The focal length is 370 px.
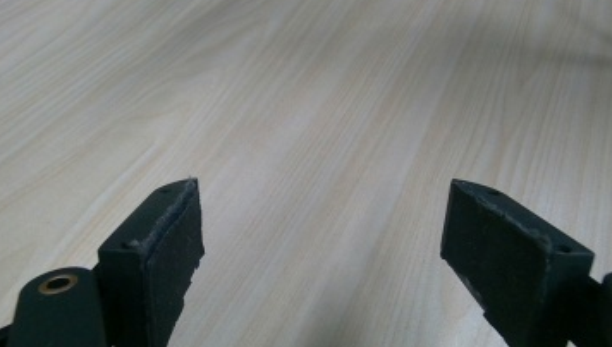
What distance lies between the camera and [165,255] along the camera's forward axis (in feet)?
0.237

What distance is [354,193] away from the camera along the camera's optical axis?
6.94 inches

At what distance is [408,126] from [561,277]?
14.2cm

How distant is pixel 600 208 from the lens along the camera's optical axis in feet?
0.574

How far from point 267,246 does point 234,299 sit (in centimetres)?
2.6

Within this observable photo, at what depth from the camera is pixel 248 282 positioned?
0.488 feet

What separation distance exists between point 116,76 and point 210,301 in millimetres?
156

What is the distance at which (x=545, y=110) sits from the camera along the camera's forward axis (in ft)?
0.699

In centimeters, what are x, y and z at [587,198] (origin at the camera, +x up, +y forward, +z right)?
(-1.2, 17.8, 13.1)

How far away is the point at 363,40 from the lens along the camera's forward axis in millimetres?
249

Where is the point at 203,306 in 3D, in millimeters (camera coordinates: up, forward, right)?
(-52, 142, -40)

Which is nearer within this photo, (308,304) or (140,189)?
(308,304)

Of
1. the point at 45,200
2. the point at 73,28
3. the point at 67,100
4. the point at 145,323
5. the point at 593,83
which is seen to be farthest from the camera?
the point at 73,28

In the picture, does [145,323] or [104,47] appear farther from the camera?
[104,47]

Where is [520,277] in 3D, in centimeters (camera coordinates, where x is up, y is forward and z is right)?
(-2.1, 7.4, 4.2)

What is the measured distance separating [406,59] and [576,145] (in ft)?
0.342

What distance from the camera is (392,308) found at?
0.144 m

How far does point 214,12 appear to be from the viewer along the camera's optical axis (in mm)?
265

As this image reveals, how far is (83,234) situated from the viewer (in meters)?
0.158

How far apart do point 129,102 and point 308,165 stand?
11.1 centimetres

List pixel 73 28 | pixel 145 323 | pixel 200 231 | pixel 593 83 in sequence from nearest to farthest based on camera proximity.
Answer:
pixel 145 323 < pixel 200 231 < pixel 593 83 < pixel 73 28

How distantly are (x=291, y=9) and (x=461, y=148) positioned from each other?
0.518 ft

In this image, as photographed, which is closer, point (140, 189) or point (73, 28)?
point (140, 189)
